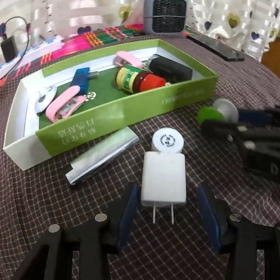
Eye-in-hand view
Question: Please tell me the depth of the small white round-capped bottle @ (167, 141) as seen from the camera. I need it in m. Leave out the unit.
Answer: 0.132

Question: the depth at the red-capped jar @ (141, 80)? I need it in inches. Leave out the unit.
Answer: 6.6

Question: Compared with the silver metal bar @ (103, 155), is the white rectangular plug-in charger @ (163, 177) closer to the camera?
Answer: Yes

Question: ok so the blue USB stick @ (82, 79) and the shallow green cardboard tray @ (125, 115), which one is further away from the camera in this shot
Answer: blue USB stick

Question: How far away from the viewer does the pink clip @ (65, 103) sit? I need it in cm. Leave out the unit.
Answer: 15.8

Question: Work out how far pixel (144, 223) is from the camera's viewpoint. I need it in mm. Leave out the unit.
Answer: 109

